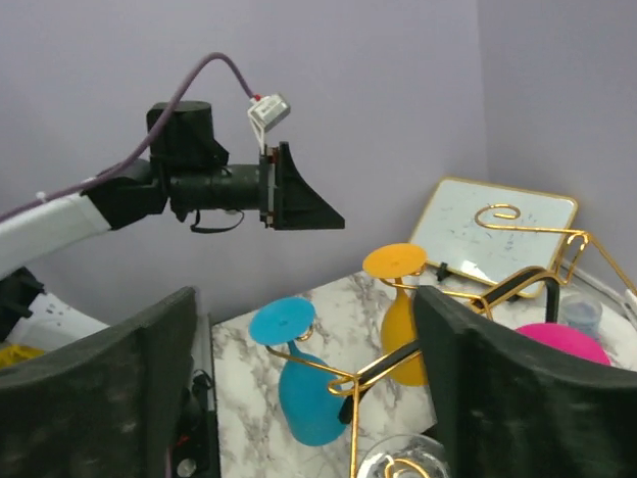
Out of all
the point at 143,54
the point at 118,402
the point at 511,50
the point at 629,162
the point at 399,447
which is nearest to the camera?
the point at 118,402

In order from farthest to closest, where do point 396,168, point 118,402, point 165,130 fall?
point 396,168 > point 165,130 > point 118,402

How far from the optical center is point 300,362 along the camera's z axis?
41.9 centimetres

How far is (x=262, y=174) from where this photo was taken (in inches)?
18.13

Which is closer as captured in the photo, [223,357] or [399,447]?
[399,447]

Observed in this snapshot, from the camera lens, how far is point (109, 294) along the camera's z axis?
85.8 cm

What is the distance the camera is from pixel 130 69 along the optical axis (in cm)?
68.3

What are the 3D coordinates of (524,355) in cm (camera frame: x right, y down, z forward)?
(4.2, 2.4, 8.0)

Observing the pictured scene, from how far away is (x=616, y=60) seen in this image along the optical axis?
0.579 metres

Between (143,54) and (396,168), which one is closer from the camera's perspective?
(143,54)

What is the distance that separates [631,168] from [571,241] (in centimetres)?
19.2

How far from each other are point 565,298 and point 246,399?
594 mm

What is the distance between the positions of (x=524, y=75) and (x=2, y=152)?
3.114 ft

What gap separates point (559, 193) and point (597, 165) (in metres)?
0.111

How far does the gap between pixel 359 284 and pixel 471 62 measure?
20.99 inches

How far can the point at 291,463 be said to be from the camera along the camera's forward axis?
23.27 inches

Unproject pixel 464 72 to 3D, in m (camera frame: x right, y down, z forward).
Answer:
(0.312, -0.356, 0.849)

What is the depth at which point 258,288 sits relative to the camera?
949 mm

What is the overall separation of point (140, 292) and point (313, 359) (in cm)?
56.1

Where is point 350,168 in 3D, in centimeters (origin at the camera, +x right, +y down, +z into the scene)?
(7.0, -15.4, 87.4)

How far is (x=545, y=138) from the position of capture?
2.514ft

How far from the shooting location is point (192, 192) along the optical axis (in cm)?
47.0
